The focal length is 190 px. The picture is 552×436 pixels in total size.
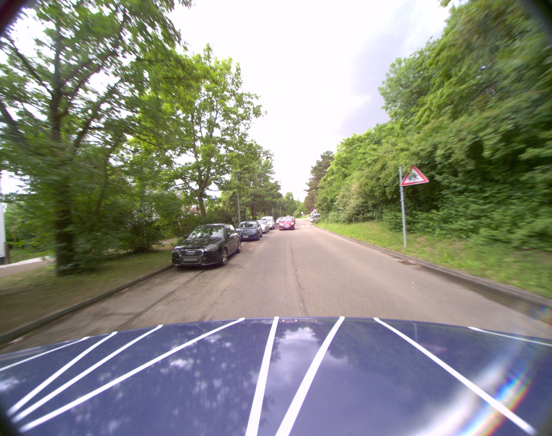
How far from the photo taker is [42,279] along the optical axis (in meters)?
5.61

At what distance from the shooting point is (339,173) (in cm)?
2600

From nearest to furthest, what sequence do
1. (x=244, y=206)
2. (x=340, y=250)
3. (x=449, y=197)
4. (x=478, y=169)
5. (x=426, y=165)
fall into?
1. (x=478, y=169)
2. (x=449, y=197)
3. (x=426, y=165)
4. (x=340, y=250)
5. (x=244, y=206)

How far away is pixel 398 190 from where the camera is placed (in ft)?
29.1

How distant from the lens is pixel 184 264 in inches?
228

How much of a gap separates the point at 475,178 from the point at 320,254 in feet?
18.3

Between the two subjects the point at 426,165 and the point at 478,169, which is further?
the point at 426,165

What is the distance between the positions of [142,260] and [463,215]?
1147 cm

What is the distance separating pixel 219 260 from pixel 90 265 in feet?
11.2

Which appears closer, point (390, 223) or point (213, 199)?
point (390, 223)

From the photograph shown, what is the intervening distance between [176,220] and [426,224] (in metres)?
12.1

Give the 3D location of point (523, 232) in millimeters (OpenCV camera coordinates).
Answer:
(5783, 290, 4552)

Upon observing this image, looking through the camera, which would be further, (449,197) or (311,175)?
(311,175)

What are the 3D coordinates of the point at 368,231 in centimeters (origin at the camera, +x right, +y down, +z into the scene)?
(578, 71, 1231)

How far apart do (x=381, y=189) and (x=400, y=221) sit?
2145mm

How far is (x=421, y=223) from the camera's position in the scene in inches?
295

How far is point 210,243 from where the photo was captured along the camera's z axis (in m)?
6.52

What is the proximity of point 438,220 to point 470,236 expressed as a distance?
3.61 ft

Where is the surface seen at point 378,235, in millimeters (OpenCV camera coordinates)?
(5673, 834, 10820)

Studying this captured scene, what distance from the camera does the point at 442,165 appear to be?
224 inches

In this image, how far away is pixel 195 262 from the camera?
5794mm

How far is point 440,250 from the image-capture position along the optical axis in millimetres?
6254

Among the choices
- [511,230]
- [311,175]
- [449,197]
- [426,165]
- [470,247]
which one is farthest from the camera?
[311,175]
